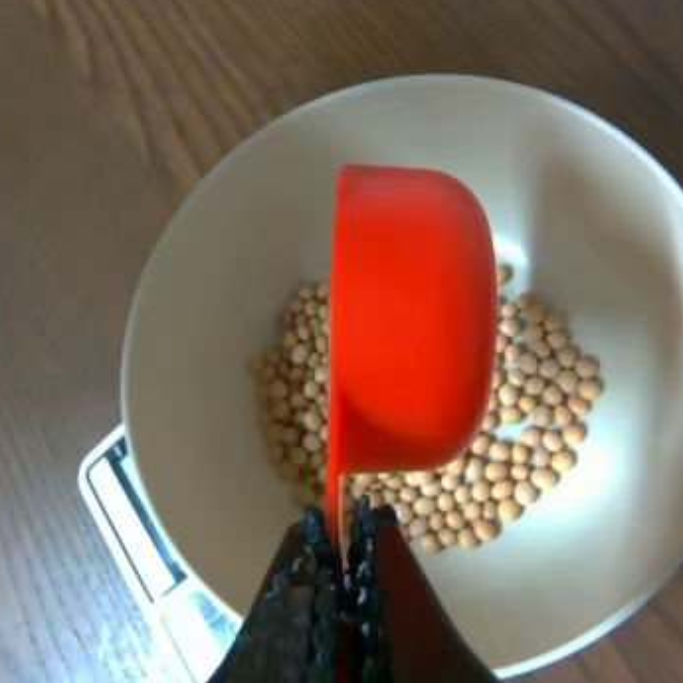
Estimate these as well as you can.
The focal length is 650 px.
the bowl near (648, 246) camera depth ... 18 centimeters
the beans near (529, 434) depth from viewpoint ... 22 centimeters
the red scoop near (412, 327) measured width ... 3 centimeters
